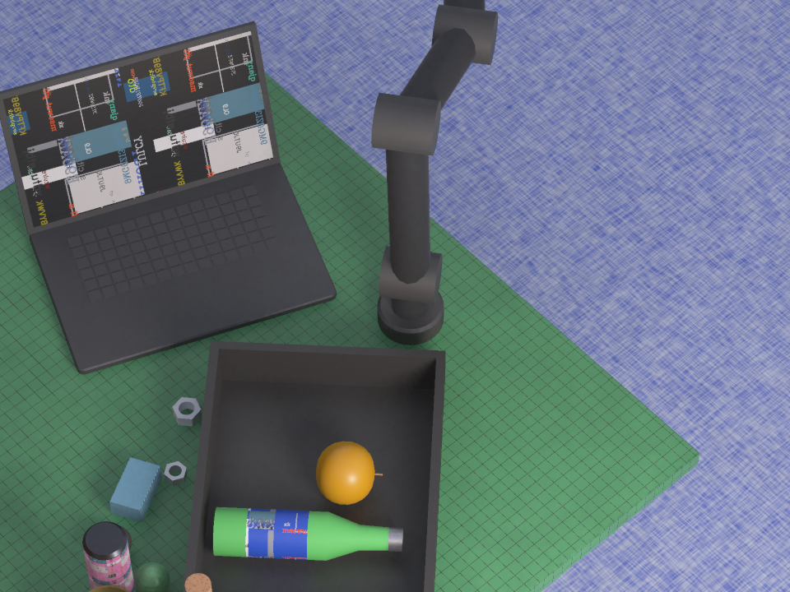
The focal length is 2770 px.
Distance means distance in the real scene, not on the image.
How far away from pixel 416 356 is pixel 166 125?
483 mm

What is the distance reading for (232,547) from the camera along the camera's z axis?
11.135 feet

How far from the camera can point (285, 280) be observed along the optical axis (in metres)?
3.67

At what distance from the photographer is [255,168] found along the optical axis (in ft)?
12.38

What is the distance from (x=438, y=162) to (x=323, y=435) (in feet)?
3.83

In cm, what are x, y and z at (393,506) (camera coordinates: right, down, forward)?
(-0.2, 26.4, 347.5)

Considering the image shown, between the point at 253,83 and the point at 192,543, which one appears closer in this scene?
the point at 192,543

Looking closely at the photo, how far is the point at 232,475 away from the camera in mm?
3502

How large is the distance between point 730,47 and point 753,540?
0.98 m

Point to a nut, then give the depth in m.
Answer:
(175, 478), 3.487 m

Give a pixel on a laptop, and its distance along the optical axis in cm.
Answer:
[160, 199], 374.6 cm

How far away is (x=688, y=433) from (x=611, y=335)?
0.710ft

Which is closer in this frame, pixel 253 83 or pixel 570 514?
pixel 570 514

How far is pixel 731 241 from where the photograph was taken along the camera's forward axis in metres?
4.53

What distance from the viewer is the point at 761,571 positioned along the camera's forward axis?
416.6 centimetres

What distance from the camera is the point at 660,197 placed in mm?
4577

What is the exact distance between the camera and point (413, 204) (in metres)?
3.37

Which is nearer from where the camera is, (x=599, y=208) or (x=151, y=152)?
(x=151, y=152)

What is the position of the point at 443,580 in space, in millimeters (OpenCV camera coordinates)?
(59, 351, 3416)
